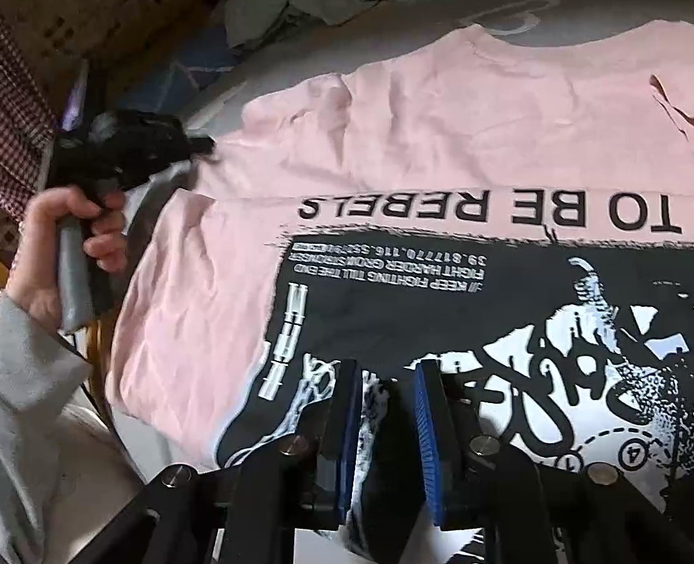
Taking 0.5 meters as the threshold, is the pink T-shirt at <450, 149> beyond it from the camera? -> no
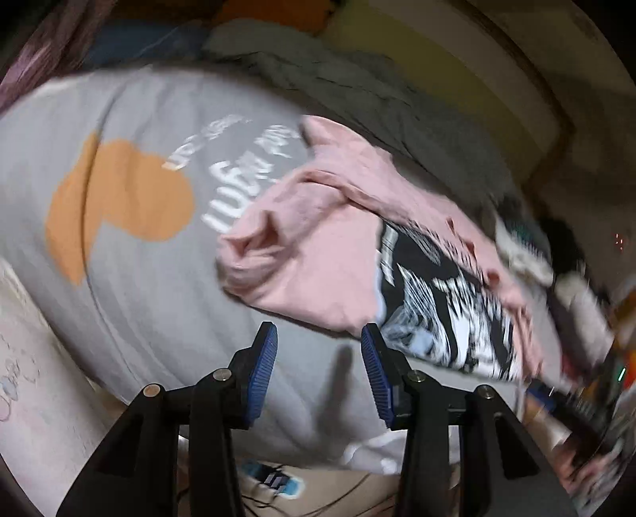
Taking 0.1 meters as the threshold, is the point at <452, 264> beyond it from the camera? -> yes
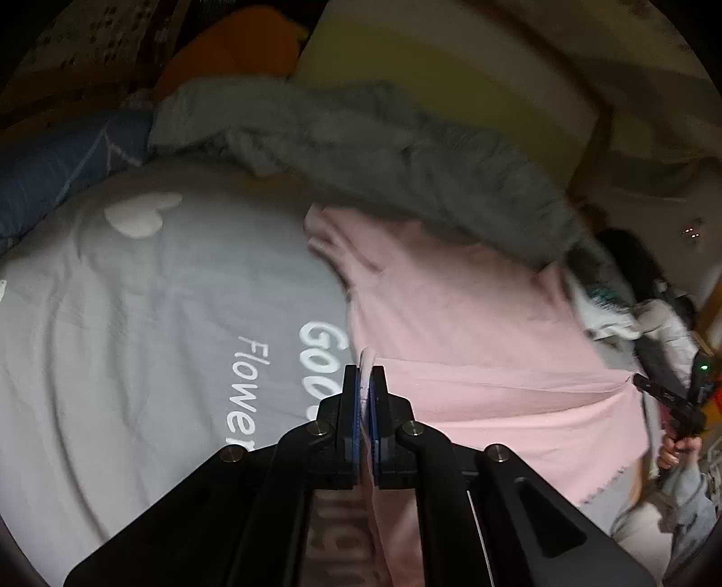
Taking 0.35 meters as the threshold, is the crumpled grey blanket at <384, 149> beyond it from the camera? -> yes
